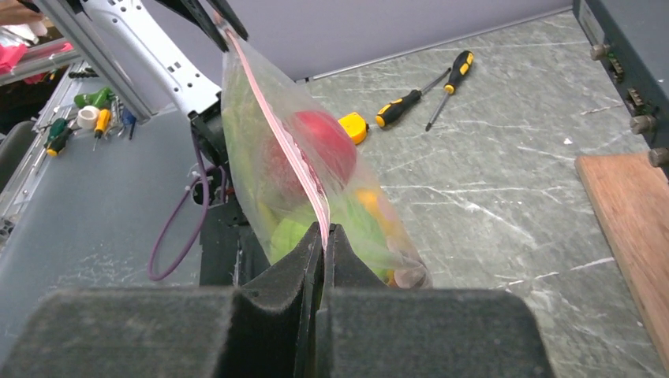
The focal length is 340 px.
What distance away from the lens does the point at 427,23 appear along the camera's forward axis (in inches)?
28.98

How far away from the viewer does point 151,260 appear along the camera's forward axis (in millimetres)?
512

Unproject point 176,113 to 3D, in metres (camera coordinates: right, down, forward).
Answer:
(-0.360, -0.163, 0.746)

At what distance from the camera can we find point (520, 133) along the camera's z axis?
0.525 metres

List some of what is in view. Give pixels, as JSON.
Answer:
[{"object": "yellow fruit", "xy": [371, 201]}]

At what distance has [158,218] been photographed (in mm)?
562

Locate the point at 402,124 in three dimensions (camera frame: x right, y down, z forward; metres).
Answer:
(0.107, -0.109, 0.588)

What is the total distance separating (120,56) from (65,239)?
36.1 cm

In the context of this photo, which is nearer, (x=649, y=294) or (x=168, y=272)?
(x=649, y=294)

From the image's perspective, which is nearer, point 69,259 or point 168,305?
point 168,305

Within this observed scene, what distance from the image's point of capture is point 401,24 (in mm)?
728

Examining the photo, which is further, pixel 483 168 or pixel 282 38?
pixel 282 38

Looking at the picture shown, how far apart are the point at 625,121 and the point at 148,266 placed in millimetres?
738

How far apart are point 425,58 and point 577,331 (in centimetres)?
54.0

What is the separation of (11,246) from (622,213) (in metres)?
0.935

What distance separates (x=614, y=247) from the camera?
38.7 cm

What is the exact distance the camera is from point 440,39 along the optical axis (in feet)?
2.518

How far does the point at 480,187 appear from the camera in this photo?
48.1cm
